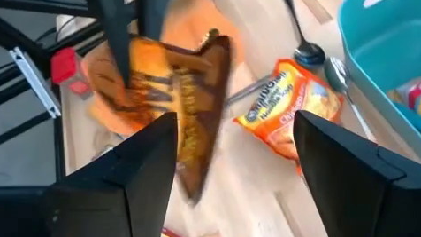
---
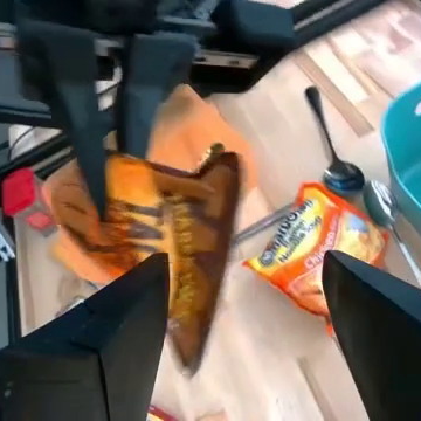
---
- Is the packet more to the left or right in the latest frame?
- right
